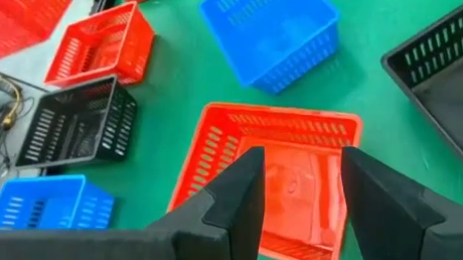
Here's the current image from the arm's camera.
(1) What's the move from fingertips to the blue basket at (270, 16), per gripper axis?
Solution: The move is 1.7 cm left, 2.1 cm up and 32.8 cm forward.
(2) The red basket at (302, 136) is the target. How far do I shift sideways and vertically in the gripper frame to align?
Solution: The in-plane displacement from the gripper axis to the red basket at (302, 136) amounts to 1.5 cm right and 7.3 cm down.
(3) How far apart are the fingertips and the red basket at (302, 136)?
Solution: 19.2 cm in a straight line.
